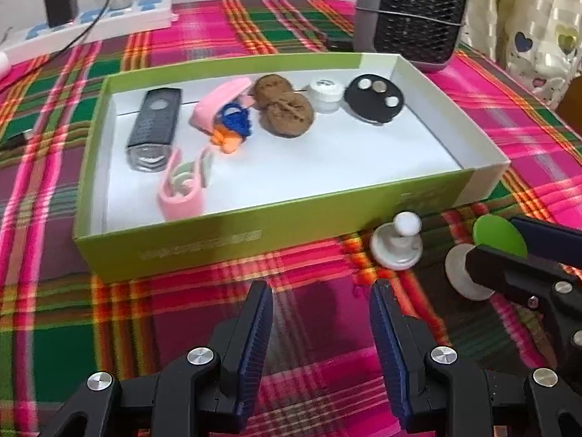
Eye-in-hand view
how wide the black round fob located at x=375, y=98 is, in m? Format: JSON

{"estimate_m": 0.045}

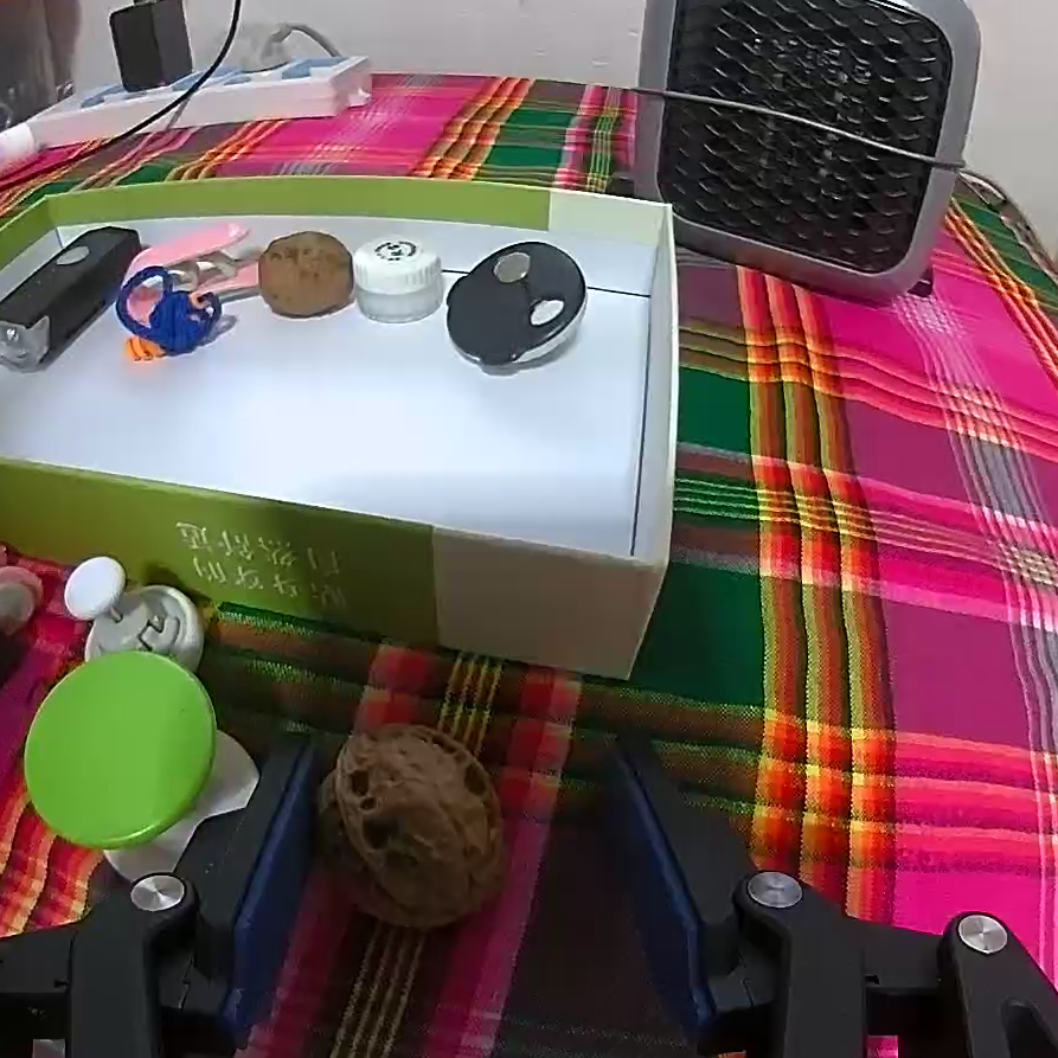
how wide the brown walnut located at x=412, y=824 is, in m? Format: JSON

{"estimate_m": 0.027}

